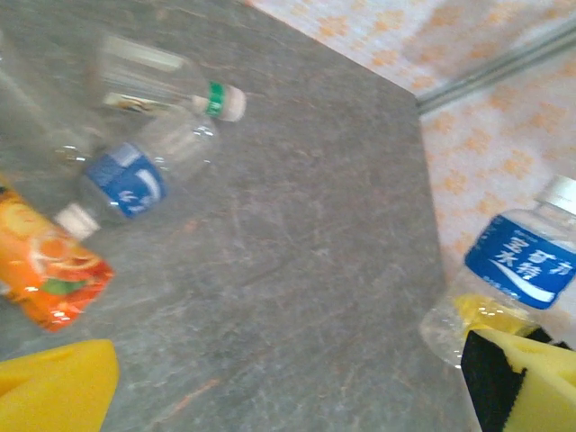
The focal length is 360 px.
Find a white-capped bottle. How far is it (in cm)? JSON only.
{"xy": [137, 76], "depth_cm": 33.5}
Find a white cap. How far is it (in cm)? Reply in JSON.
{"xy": [75, 220], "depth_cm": 29.4}
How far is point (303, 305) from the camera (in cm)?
47.3
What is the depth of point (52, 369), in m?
0.074
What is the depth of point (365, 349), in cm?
53.2
